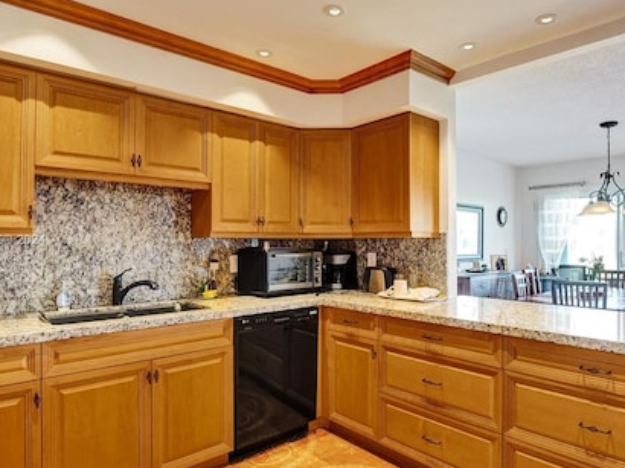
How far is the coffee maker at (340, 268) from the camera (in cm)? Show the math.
Edge pixels: (340, 250), (340, 289)
Real span ≈ 31.8 cm
Apparent span = 289 − 250 = 39 px
Focal length ≈ 430 px
Distance = focal length × real span / apparent span = 430 × 31.8 / 39 = 350.6 cm
